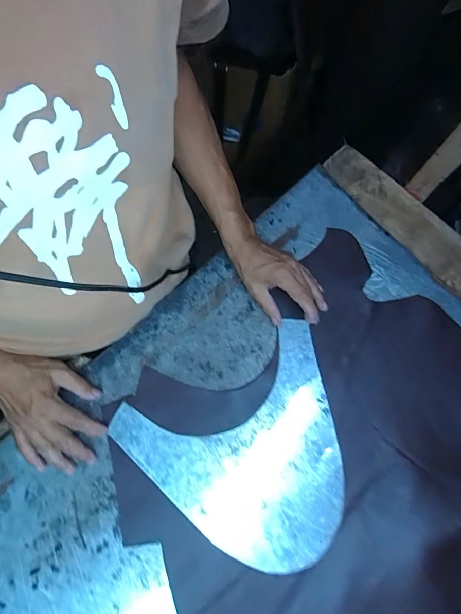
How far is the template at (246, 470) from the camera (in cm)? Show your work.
Edges: (293, 321), (272, 573)
Physical span ~ 33.1 cm
Apparent span = sqrt((293 - 272)**2 + (573 - 321)**2) = 253 px
Focal length ~ 350 px
Depth = focal length * physical span / apparent span = 350 * 33.1 / 253 = 45.8 cm
